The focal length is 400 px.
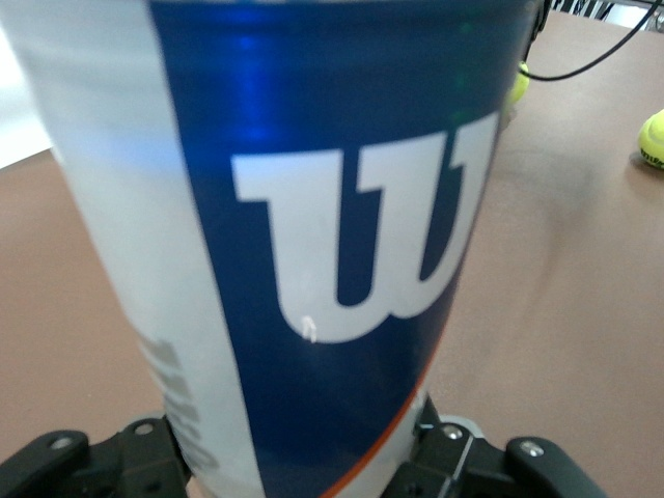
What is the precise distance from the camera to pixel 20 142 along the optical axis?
1.356ft

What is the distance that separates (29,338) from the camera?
0.248m

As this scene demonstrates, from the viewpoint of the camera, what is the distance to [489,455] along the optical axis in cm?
10.6

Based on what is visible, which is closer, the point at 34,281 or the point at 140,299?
the point at 140,299

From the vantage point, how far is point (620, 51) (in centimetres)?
74.2

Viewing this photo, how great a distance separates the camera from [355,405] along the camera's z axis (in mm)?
71

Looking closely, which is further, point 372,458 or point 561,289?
point 561,289

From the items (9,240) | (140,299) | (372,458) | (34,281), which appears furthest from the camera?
(9,240)

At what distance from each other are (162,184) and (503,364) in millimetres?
262

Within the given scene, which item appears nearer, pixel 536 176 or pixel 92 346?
pixel 92 346

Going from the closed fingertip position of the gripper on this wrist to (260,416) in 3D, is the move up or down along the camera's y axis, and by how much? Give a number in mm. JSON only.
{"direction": "up", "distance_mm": 34}

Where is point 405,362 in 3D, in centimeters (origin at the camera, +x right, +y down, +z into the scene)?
(1.2, 1.9, 7.0)

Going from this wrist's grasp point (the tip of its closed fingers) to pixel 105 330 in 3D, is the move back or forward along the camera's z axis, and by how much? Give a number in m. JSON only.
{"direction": "forward", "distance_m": 0.091}

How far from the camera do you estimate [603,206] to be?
1.273 feet

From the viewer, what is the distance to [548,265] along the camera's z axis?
326 millimetres

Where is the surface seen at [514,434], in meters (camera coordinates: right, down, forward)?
(0.101, 0.103, 0.226)

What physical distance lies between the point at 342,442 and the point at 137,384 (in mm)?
197

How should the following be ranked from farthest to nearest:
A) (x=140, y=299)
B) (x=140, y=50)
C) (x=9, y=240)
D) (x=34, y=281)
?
1. (x=9, y=240)
2. (x=34, y=281)
3. (x=140, y=299)
4. (x=140, y=50)

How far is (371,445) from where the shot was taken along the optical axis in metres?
0.085

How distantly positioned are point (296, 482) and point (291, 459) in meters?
0.012

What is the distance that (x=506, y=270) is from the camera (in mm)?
319

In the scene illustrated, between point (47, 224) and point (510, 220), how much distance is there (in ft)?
1.293

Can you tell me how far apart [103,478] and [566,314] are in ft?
0.971

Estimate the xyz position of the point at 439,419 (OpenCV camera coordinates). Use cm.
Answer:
(3.2, 5.1, 12.2)

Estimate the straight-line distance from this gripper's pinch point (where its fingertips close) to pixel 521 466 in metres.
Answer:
0.085

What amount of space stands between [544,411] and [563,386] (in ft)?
0.082

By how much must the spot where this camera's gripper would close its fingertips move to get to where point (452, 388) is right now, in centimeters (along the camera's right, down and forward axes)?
(8.2, 2.0, 8.1)
